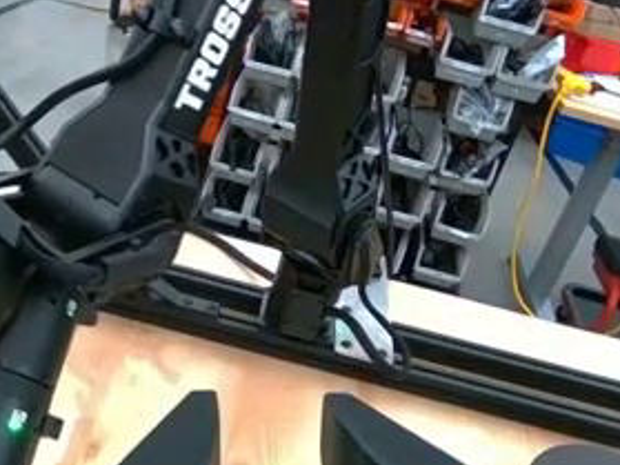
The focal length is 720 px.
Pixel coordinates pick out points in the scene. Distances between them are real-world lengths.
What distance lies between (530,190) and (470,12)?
131.1 centimetres

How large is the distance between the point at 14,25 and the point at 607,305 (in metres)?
3.349

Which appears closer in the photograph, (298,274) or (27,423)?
(27,423)

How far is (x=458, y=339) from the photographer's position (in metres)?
0.647

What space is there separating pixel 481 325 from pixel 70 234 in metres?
0.488

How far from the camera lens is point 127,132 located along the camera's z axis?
1.085ft

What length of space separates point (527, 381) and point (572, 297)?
2.014 meters

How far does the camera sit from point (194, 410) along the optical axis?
94 millimetres

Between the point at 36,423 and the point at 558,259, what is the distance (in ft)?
8.102

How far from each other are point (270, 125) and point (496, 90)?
612 millimetres

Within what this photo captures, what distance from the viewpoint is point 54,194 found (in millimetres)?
314

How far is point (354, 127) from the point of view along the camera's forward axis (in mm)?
500

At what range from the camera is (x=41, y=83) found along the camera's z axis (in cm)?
325.3

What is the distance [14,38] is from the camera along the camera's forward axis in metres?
3.711

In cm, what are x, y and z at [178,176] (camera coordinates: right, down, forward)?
(-6.5, -2.7, 34.6)

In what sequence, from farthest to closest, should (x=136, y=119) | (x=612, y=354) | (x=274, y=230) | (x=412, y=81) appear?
(x=412, y=81) → (x=612, y=354) → (x=274, y=230) → (x=136, y=119)

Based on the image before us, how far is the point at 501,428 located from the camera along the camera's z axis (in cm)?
58.1

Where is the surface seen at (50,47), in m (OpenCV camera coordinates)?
(-1.395, -0.988, 3.737)

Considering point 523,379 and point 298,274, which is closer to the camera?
point 298,274

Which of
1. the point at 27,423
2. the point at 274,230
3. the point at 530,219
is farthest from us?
the point at 530,219

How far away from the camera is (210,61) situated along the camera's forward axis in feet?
1.135

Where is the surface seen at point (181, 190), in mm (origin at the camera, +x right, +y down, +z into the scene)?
(-64, -20, 347)

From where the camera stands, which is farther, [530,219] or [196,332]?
[530,219]
